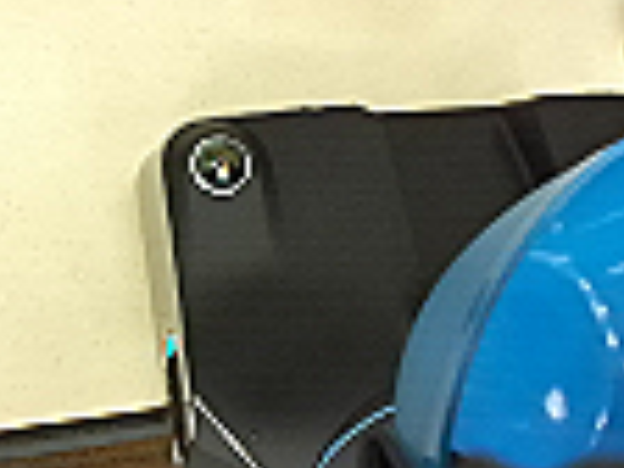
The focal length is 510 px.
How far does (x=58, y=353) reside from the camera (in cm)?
58.4

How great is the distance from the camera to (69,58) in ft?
2.396

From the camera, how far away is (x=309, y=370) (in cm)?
43.2

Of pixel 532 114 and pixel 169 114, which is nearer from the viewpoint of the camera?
pixel 532 114

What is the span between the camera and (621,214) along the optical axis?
16.3 cm

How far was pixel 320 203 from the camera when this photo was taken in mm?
481

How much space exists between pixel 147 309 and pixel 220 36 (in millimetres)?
459

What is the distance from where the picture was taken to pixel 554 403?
171 mm

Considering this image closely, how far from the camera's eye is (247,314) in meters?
0.437

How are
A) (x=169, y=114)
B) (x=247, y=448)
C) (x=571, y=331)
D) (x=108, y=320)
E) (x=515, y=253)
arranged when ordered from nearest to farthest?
1. (x=515, y=253)
2. (x=571, y=331)
3. (x=247, y=448)
4. (x=108, y=320)
5. (x=169, y=114)

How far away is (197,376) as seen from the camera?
41.4cm

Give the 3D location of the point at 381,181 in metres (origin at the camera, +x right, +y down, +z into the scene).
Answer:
(0.069, -0.052, 0.501)

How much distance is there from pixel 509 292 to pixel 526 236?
2.03 inches

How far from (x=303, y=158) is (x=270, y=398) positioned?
0.732 feet

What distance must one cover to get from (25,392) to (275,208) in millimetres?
384

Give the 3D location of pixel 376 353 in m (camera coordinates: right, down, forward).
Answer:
(0.056, 0.106, 0.445)

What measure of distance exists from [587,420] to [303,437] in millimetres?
279

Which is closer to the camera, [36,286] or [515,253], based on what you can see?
[515,253]

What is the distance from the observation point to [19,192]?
620mm

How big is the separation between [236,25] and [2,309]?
1.713 ft

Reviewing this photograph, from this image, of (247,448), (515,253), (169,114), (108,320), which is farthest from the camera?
(169,114)

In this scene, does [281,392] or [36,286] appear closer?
[281,392]

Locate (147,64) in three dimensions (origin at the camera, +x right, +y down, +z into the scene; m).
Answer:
(-0.253, -0.261, 0.776)
